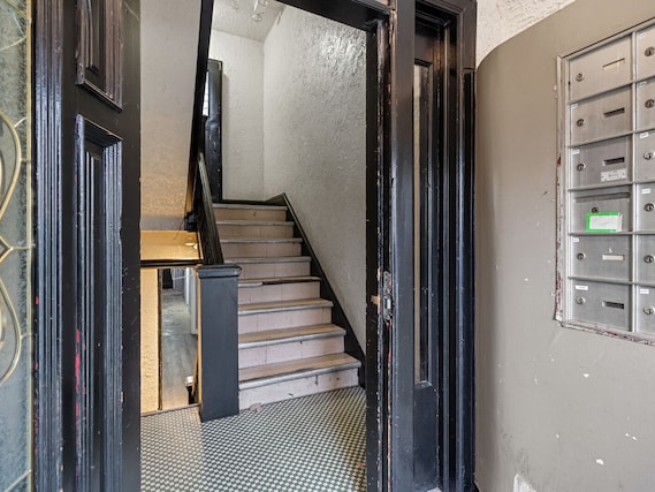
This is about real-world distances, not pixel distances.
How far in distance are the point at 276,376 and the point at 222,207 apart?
191 centimetres

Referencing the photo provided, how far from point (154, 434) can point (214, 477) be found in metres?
0.48

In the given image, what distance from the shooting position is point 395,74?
102cm

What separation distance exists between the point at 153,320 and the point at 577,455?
331cm

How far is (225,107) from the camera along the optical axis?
417cm

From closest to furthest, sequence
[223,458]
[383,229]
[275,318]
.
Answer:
[383,229] → [223,458] → [275,318]

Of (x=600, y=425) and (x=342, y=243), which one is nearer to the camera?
(x=600, y=425)

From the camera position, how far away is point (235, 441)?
5.47 feet

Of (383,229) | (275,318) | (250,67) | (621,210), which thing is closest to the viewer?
(621,210)

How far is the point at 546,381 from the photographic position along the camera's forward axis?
1000 mm

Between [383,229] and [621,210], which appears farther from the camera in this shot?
[383,229]

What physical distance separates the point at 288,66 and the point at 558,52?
10.0ft

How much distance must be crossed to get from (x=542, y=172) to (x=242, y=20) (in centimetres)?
400

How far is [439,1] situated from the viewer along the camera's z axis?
46.4 inches

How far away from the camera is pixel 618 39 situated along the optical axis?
2.70 ft

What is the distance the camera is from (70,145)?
21.1 inches

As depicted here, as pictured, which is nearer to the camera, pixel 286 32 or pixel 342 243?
pixel 342 243

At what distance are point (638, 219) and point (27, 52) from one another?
45.8 inches

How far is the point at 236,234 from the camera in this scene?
3196mm

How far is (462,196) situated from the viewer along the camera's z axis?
49.7 inches

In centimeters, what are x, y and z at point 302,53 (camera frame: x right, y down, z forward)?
(-23, -173, 318)

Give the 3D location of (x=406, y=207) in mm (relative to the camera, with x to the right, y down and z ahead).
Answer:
(240, -115, 1077)

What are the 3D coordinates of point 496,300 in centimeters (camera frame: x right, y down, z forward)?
(55, 18, 116)
